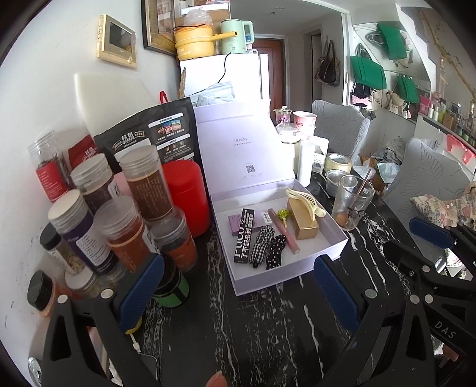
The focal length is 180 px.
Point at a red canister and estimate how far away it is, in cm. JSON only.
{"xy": [184, 196], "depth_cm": 32.4}
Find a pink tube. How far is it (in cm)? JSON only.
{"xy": [282, 226], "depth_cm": 38.4}
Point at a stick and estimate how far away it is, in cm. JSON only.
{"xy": [364, 182], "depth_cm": 34.3}
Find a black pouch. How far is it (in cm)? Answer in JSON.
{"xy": [154, 137], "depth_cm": 35.4}
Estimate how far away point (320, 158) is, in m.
0.546
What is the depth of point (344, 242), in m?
0.289
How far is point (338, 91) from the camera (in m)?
1.602
